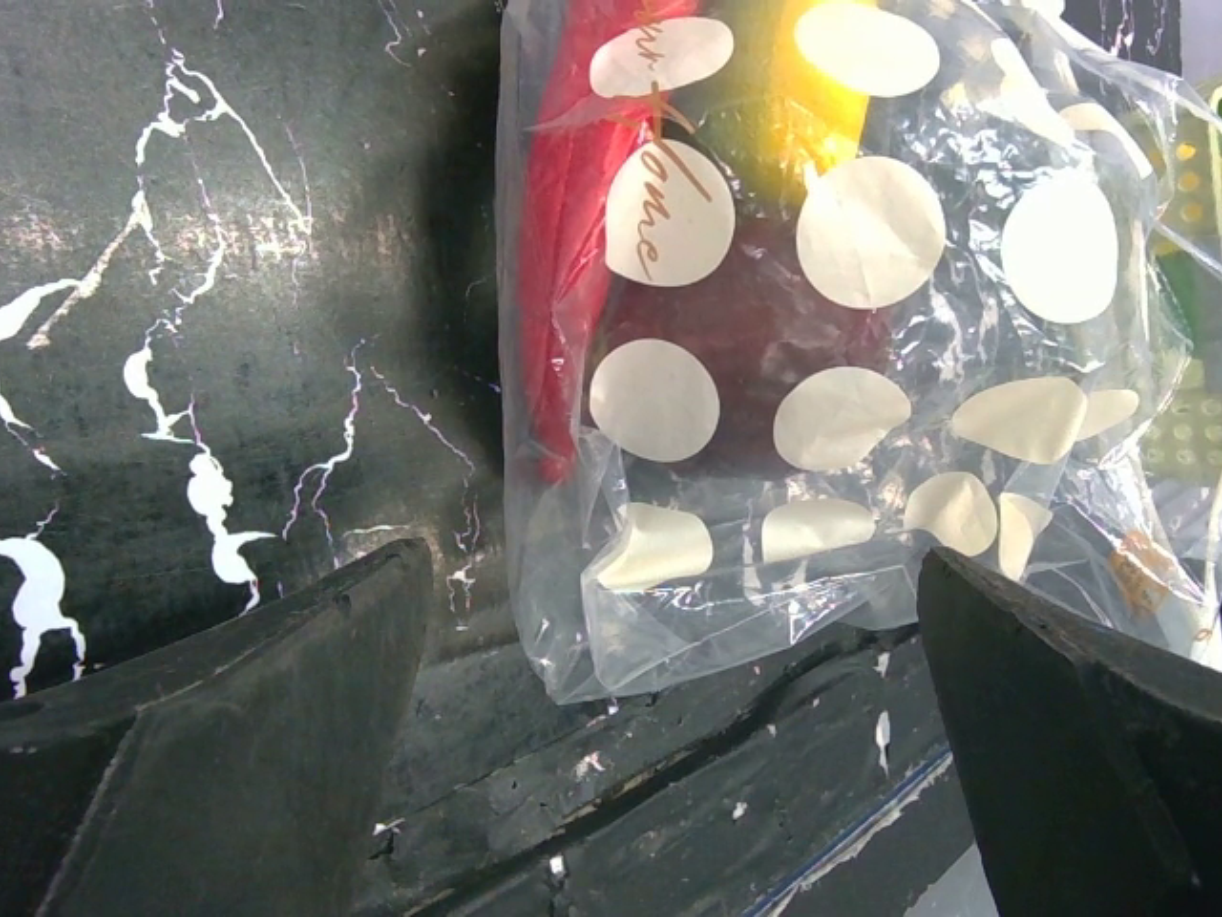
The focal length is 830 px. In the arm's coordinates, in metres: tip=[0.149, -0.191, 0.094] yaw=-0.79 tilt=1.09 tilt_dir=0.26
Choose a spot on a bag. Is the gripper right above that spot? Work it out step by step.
Bag: pixel (904, 239)
Where the gripper would land: (550, 549)
Error right in the picture ~ 0.038 m
Error up in the picture ~ 0.061 m
Picture right, in the arm's axes = (cos(yaw), sin(yaw)) = (cos(-0.79), sin(-0.79)) = (0.704, -0.710)
Picture up, in the arm's axes = (-sin(yaw), cos(yaw)) = (0.710, 0.704)
Move = error right * picture right + error up * picture up = 0.038 * (0.704, -0.710) + 0.061 * (0.710, 0.704) = (0.070, 0.016) m
New position = tip + move = (0.149, -0.191) + (0.070, 0.016) = (0.219, -0.175) m
Distance to move = sqrt(0.070**2 + 0.016**2) = 0.072 m
Lined up (within 0.02 m)? 0.072 >= 0.02, so no
